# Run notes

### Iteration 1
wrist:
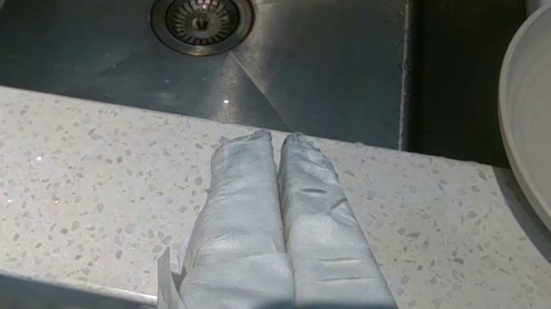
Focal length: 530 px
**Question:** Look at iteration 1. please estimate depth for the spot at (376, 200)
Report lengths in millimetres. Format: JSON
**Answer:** {"estimate_mm": 256}


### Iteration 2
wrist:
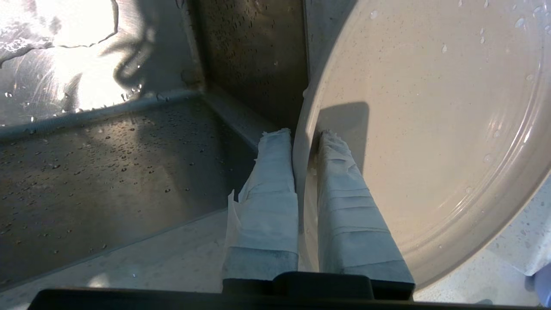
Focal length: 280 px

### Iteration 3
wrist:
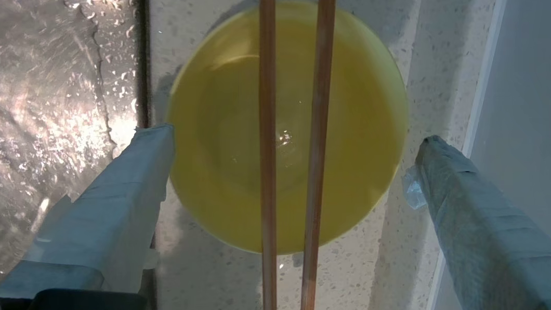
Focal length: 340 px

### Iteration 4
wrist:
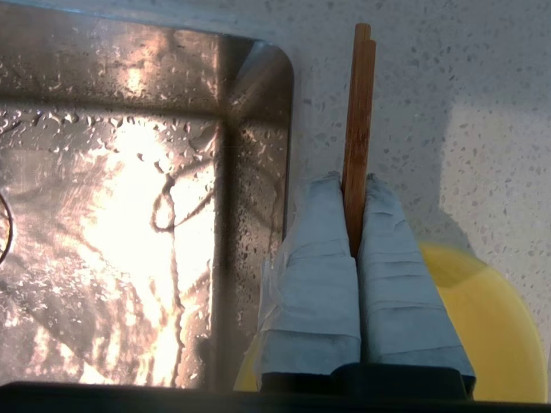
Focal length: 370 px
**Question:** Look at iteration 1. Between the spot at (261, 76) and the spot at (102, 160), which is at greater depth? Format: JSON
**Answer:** {"estimate": "spot at (261, 76)"}

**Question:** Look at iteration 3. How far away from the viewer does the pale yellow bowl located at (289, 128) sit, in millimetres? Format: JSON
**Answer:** {"estimate_mm": 204}

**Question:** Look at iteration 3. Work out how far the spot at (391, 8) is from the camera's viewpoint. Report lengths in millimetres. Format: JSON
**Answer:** {"estimate_mm": 211}

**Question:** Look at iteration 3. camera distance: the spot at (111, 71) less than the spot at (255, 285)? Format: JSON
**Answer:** {"estimate": false}

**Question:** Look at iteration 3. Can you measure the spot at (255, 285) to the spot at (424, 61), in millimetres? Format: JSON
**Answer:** {"estimate_mm": 192}

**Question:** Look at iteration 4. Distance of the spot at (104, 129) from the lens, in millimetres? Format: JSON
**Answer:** {"estimate_mm": 366}

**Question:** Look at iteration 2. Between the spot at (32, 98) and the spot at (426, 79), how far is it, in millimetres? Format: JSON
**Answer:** {"estimate_mm": 346}

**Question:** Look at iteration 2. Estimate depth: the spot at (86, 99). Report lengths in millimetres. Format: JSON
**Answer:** {"estimate_mm": 287}

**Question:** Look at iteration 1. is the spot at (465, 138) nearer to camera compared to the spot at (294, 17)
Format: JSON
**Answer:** {"estimate": true}

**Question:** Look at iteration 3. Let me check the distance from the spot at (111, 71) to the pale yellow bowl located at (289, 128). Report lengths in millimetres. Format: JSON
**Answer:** {"estimate_mm": 280}

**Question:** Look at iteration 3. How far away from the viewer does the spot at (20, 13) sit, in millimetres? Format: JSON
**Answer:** {"estimate_mm": 342}

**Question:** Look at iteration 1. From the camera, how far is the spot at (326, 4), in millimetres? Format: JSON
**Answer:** {"estimate_mm": 636}

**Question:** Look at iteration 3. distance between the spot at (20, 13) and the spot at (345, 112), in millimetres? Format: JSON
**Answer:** {"estimate_mm": 365}

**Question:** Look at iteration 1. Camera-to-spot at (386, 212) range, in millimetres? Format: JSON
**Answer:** {"estimate_mm": 254}

